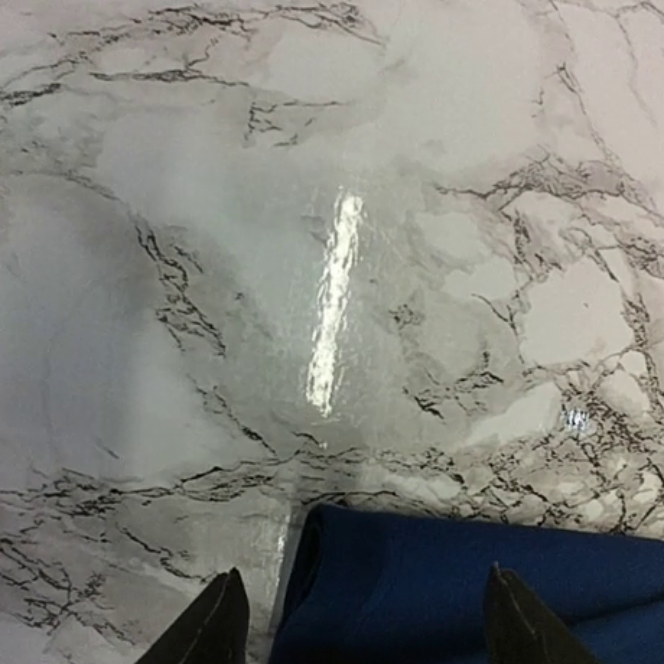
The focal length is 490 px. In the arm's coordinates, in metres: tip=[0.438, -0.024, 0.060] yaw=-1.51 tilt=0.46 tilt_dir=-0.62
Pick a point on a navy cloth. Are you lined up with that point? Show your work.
Navy cloth: at (386, 588)
Spot straight below the gripper: (314, 507)
Error right in the picture ≈ 0.020 m
Error up in the picture ≈ -0.028 m
Picture right, in the arm's axes = (cos(yaw), sin(yaw)) = (cos(-1.51), sin(-1.51)) = (0.061, -0.998)
Picture up, in the arm's axes = (-sin(yaw), cos(yaw)) = (0.998, 0.061)
Move = error right · picture right + error up · picture up = 0.020 · (0.061, -0.998) + (-0.028) · (0.998, 0.061) = (-0.027, -0.022) m
Goal = tip + move = (0.438, -0.024) + (-0.027, -0.022) = (0.411, -0.046) m
Distance to move = √((-0.027)² + (-0.022)²) = 0.035 m
Lined up (within 0.02 m)? 0.035 ≥ 0.02, so no
